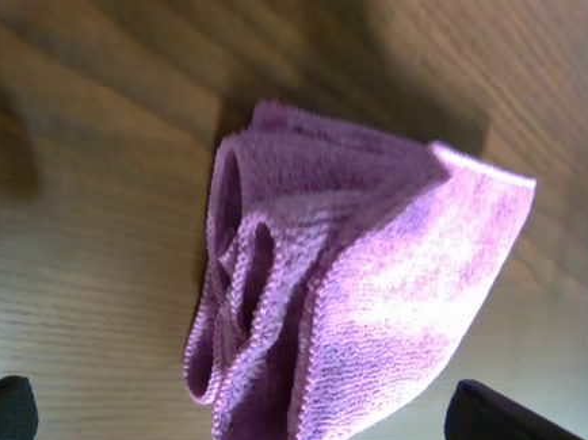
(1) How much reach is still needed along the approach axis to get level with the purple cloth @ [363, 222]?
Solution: About 4.3 cm
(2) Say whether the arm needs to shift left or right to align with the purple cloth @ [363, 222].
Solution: Right
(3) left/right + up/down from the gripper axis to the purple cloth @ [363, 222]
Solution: Right by 3.6 cm and up by 2.3 cm
